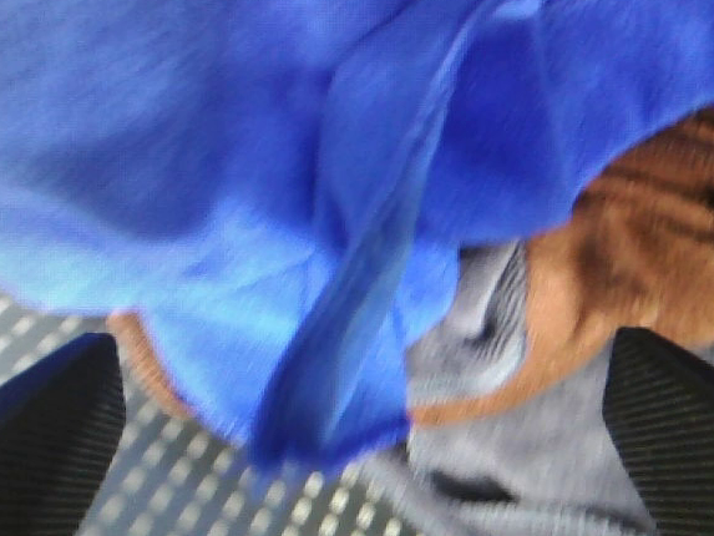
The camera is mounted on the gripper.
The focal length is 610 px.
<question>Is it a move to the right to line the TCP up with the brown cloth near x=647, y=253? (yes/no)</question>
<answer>Yes.</answer>
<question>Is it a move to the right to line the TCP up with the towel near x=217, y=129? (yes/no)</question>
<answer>No.</answer>
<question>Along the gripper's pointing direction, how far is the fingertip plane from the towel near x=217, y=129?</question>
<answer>The towel near x=217, y=129 is 3.5 cm ahead.</answer>
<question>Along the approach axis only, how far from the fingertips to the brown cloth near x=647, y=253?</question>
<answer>The brown cloth near x=647, y=253: 4.2 cm.</answer>
